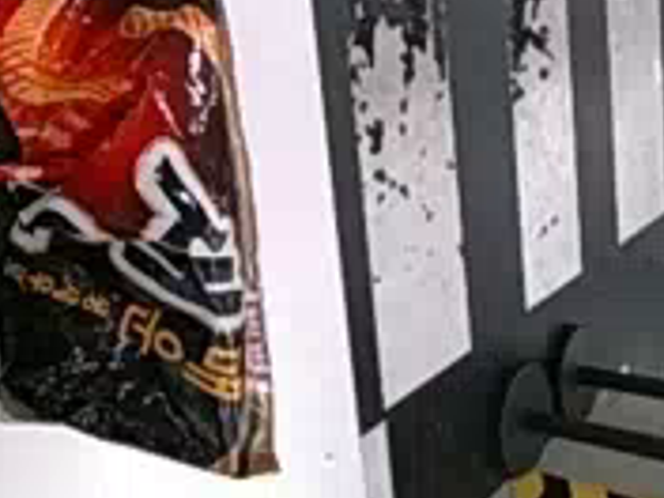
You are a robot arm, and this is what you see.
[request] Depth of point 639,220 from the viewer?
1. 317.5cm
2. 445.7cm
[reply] 1
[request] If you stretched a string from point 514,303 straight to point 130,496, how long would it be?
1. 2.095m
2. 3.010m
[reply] 1
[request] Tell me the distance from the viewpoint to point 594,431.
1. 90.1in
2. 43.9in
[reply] 1
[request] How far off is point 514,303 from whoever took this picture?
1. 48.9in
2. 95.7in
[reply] 2
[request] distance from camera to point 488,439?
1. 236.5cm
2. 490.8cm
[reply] 1
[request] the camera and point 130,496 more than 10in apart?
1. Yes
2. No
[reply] 1
